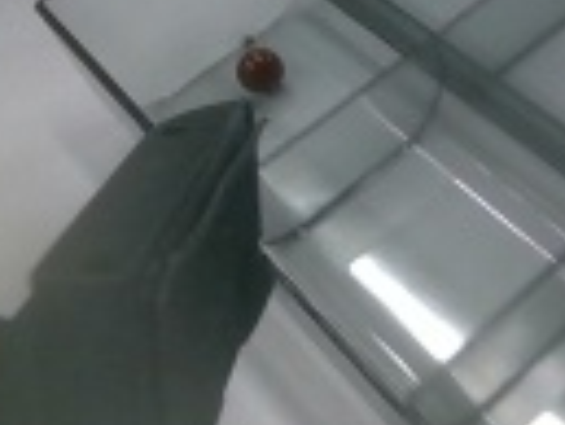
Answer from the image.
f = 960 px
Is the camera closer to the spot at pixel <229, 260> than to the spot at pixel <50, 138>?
yes
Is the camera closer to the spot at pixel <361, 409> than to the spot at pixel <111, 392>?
no
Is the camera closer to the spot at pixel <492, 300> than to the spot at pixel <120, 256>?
no
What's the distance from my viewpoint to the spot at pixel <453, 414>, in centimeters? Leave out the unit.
17.6
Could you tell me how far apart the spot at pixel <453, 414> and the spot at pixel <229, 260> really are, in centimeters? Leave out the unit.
10.3
